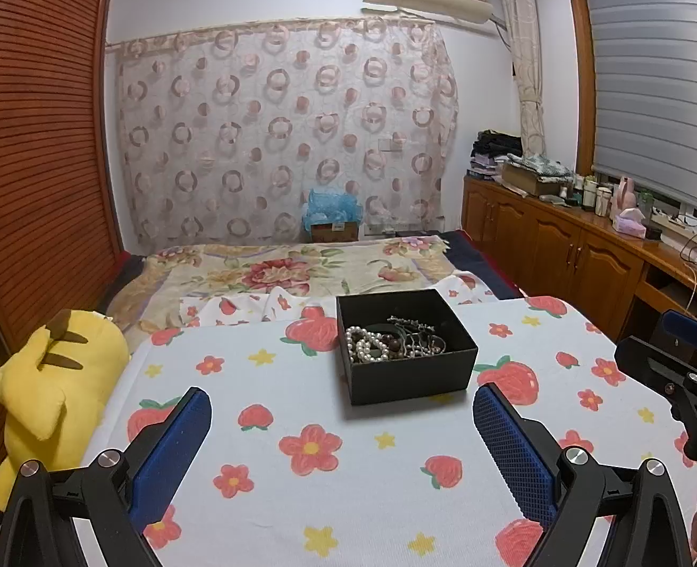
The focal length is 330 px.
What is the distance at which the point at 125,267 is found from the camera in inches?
43.09

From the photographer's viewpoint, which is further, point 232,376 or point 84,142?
point 84,142

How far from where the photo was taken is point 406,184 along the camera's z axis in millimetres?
2166

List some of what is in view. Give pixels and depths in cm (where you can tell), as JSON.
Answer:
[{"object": "black box", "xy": [404, 347], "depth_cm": 35.3}, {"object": "yellow plush toy", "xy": [54, 386]}, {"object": "white cloth", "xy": [353, 493], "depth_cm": 22.3}, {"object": "floral bedspread", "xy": [291, 267], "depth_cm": 130.4}]

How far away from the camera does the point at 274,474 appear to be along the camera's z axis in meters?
0.237

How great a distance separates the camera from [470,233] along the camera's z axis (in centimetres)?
231.4

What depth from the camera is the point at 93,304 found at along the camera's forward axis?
2.888 ft

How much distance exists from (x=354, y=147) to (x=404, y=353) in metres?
1.964

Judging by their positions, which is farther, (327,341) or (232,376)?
(327,341)

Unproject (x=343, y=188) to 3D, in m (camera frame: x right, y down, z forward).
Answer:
(-0.031, -0.643, 2.154)

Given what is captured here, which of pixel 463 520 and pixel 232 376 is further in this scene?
pixel 232 376

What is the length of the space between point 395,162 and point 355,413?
2.060 meters

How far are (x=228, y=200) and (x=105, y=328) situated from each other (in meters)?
1.632

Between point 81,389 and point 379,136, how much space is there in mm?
2099

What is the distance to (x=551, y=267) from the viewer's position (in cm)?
146.6

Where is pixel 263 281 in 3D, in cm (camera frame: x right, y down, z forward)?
(-32.1, -1.0, 121.0)

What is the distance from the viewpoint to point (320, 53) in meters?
1.718

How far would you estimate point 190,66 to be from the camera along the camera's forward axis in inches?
61.91
